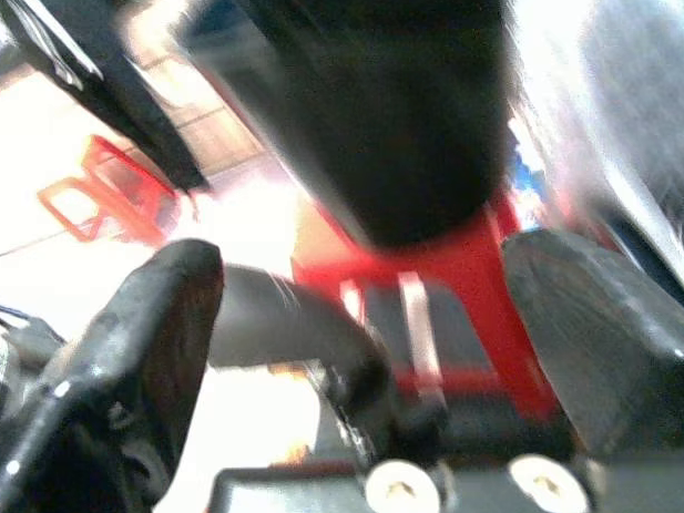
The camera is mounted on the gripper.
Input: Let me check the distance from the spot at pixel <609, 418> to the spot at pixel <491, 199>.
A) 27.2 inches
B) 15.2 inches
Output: B
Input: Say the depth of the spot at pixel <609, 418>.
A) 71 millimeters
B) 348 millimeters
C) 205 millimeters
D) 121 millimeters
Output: A
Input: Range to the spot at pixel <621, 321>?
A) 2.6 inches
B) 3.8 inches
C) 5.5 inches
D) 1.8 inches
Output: A
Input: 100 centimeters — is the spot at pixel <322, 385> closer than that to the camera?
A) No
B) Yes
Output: B
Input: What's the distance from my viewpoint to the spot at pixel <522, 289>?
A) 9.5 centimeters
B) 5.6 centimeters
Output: A
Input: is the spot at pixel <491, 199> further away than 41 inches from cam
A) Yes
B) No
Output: B
